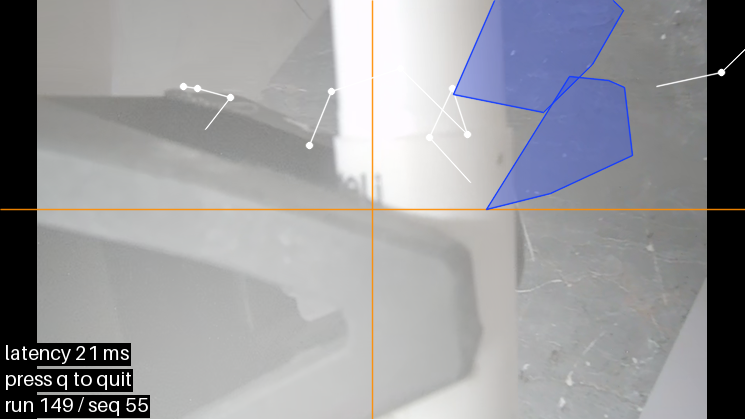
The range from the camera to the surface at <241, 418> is 71 mm.
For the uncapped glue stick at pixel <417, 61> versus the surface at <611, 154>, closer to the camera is the uncapped glue stick at pixel <417, 61>.
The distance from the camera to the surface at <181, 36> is 641 mm.
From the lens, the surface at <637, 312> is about 297 mm away.
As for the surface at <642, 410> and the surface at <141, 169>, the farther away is the surface at <642, 410>.
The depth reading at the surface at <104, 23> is 125 mm.
